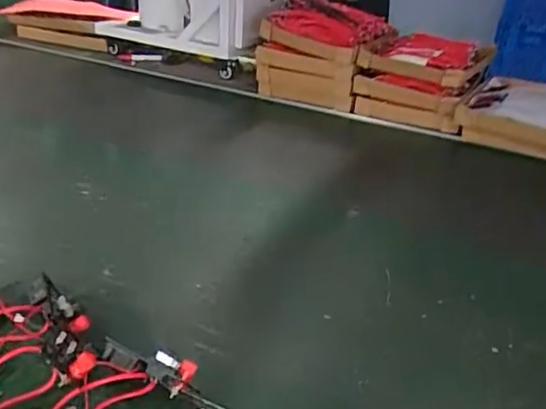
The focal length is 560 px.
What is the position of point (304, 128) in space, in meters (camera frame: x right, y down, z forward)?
(0.064, -0.155, 1.141)

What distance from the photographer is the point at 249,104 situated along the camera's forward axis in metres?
1.301

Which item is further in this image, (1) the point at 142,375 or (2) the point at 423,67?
(2) the point at 423,67

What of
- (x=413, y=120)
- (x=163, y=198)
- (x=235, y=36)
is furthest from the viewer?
(x=235, y=36)

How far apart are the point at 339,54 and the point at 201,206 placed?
40.3 cm

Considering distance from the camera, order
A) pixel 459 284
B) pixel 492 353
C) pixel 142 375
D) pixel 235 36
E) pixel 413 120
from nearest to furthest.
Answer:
pixel 142 375 → pixel 492 353 → pixel 459 284 → pixel 413 120 → pixel 235 36

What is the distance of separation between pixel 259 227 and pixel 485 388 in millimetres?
555

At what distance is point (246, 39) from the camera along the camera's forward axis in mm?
1291

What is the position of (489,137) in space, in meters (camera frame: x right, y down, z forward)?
(0.404, -0.125, 1.042)

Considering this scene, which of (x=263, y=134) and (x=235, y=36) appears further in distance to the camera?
(x=235, y=36)

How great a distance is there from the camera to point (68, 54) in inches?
62.24

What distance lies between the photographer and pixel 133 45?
1.495m

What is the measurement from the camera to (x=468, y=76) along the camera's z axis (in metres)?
1.103

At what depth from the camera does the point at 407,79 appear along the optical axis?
1.066 metres

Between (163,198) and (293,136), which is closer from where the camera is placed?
(163,198)

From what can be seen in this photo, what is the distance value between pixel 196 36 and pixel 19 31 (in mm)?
655

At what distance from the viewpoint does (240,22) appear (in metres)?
1.238

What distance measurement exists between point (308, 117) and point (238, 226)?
1.052 feet

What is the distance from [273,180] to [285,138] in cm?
12.3

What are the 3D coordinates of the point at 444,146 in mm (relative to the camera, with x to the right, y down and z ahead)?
(332, -113, 1084)

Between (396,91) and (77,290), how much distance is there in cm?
69.2

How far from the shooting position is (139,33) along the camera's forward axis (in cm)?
146.4

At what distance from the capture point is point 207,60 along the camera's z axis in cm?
136.9
